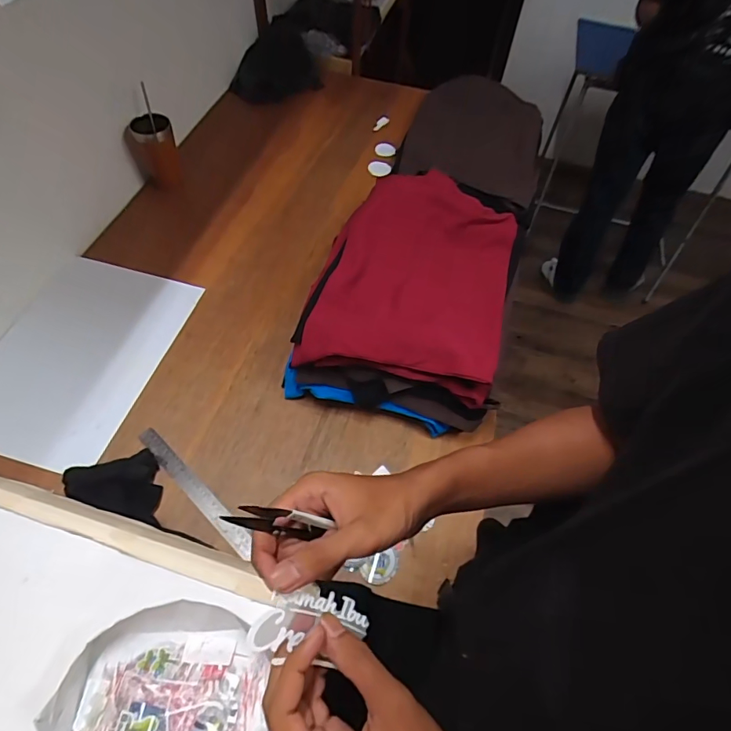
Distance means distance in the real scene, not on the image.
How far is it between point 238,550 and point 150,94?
1454 mm

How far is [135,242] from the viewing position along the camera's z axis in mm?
1028

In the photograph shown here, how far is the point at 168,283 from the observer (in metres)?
0.947

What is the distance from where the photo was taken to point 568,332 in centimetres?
188.7

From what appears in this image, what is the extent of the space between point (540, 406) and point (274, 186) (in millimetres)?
1250

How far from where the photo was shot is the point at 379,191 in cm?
95.4

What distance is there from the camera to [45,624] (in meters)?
0.478

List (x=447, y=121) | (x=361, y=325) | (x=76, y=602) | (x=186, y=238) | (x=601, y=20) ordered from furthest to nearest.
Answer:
(x=601, y=20), (x=447, y=121), (x=186, y=238), (x=361, y=325), (x=76, y=602)

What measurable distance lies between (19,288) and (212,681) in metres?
0.798

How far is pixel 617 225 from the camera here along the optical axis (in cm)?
206.5

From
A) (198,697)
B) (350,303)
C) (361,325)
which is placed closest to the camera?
(198,697)

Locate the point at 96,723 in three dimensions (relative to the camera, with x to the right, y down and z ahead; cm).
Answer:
(-24.9, 33.2, 42.5)

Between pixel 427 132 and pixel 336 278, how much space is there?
659 mm

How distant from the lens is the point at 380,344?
0.705m

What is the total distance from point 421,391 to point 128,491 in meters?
0.476

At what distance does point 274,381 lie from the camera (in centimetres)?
82.5

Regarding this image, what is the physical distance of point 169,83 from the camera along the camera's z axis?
1.434m

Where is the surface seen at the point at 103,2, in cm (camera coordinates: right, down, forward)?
(-70.1, -97.2, 123.2)

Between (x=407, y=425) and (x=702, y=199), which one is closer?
(x=407, y=425)

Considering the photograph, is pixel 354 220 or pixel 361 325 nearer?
pixel 361 325

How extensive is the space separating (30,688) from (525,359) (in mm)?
1756

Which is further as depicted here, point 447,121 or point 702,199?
point 702,199

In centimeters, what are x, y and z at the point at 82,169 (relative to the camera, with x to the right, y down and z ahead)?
(-59.4, -41.3, 96.5)
